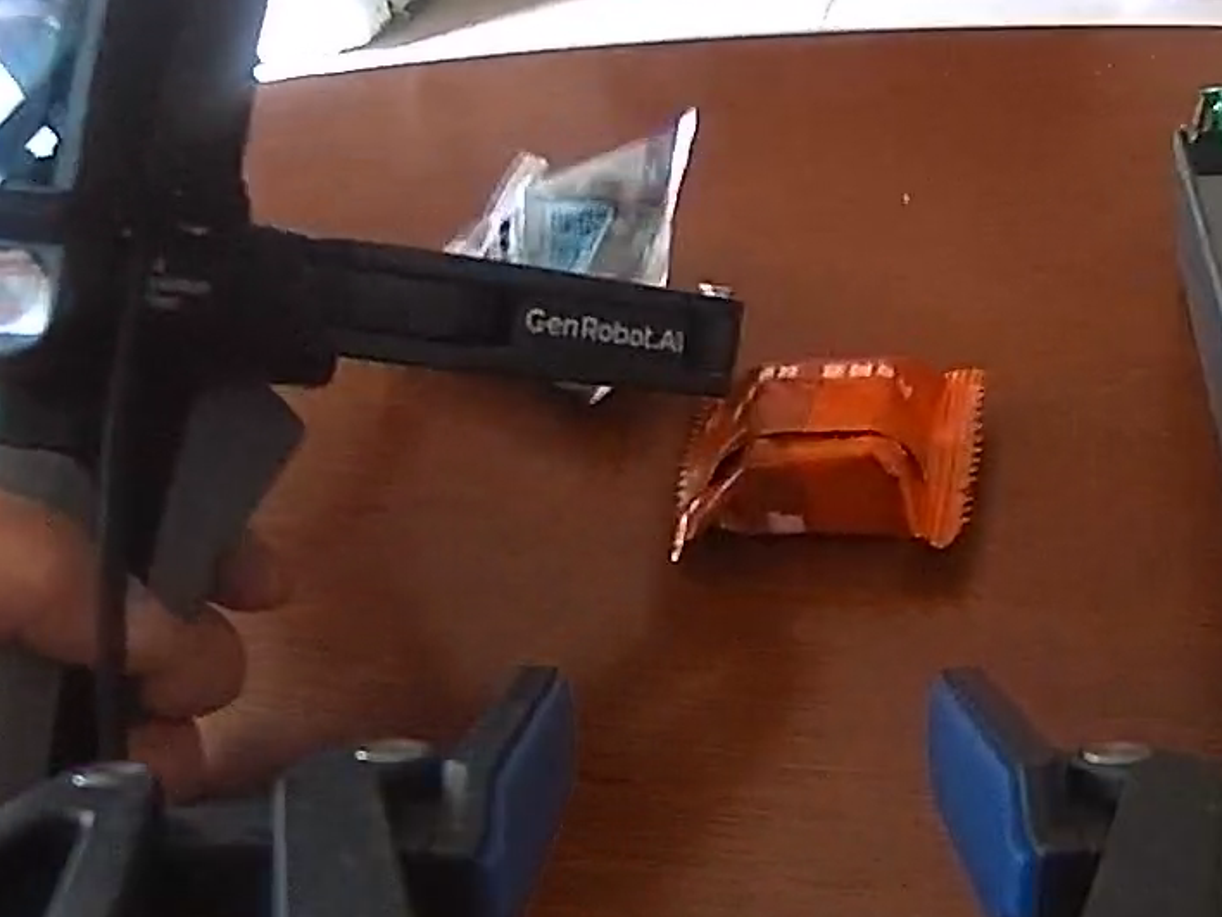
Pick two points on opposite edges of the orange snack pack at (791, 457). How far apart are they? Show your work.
Physical span ≈ 6.6 cm
Opposite edges: (685, 463), (979, 448)
Span in the image = √((979 − 685)² + (463 − 448)²) = 294 px
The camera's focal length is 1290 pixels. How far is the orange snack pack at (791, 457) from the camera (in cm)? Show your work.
Depth = focal length × physical span / span in the image = 1290 × 6.6 / 294 = 29.0 cm
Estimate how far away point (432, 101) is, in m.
0.512
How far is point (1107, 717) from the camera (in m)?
0.224
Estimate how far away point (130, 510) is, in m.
0.201
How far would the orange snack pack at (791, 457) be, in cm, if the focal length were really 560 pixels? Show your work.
Depth = focal length × physical span / span in the image = 560 × 6.6 / 294 = 12.6 cm
